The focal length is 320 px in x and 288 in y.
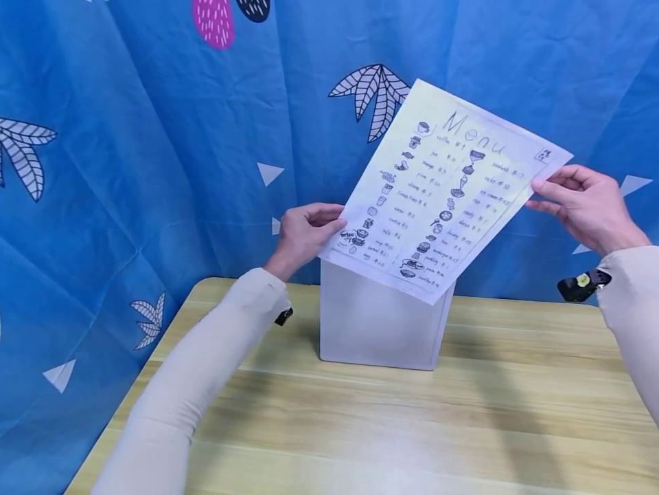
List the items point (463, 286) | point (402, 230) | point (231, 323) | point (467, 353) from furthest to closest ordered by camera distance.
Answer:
point (463, 286) > point (467, 353) > point (402, 230) > point (231, 323)

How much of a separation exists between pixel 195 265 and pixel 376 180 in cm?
59.0

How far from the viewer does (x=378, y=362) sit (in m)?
0.648

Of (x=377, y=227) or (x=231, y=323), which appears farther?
(x=377, y=227)

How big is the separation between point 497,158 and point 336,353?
18.41 inches

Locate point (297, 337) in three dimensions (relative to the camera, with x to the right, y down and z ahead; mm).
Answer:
(-71, 220, 710)

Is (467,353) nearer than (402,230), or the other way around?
(402,230)

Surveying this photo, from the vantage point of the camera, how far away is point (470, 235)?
1.523 ft

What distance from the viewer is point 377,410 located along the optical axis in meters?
0.587

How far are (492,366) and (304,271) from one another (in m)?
0.438

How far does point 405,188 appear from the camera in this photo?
455 mm

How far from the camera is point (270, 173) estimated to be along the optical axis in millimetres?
607

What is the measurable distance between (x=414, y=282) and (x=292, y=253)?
0.695 feet

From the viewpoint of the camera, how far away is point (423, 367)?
64.1 centimetres

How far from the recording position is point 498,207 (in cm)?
43.8

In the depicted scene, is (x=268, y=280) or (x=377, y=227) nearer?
(x=268, y=280)

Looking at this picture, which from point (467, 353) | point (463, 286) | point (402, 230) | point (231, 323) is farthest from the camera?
point (463, 286)

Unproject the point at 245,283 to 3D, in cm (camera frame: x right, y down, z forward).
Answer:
(-10.1, 4.7, 38.8)

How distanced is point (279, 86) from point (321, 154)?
13.4 cm

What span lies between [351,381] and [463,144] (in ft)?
1.661

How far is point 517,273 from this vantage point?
0.731 m

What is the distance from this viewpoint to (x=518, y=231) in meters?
0.628

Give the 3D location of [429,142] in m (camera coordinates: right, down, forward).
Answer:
(0.130, -0.153, 0.425)
